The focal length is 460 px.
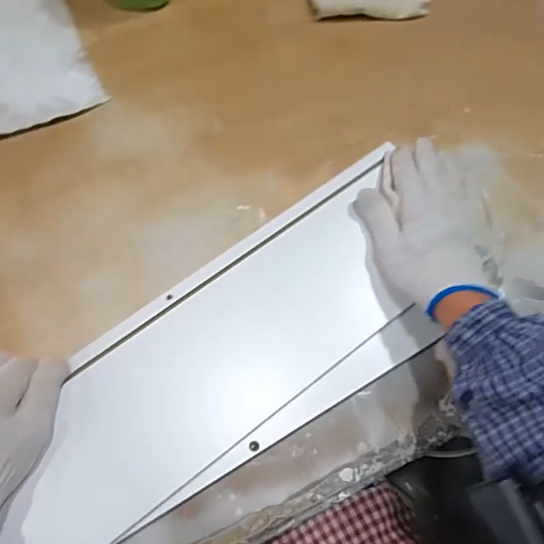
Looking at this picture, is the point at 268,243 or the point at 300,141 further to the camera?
the point at 300,141

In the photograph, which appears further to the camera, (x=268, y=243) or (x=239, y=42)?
(x=239, y=42)

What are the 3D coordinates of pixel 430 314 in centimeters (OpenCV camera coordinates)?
(13.0, 3.7, 39.4)

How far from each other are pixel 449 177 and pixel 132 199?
0.32 meters

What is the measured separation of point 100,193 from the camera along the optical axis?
1.618ft

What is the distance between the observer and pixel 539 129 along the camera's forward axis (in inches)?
23.08

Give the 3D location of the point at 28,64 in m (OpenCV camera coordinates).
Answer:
(-0.275, -0.230, 0.524)

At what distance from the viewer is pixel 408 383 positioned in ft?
1.44

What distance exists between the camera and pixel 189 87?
55.5 cm

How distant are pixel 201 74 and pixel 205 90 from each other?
2.5cm

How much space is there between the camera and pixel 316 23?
60.1 centimetres

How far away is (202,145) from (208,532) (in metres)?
0.39

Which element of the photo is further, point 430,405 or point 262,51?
point 262,51

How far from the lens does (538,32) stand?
0.63m

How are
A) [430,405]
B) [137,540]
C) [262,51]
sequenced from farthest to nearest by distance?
[262,51] → [430,405] → [137,540]

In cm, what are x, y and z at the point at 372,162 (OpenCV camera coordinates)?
(9.8, -10.8, 48.5)

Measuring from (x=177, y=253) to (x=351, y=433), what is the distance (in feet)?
0.80

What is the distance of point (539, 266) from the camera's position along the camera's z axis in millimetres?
503

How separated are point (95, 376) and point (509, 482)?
1.040ft

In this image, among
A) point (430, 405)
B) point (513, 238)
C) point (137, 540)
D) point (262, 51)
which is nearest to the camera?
point (137, 540)

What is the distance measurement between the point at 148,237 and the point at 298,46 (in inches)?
11.84

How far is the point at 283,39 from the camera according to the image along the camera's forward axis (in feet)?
1.93

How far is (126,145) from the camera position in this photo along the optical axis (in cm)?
51.7
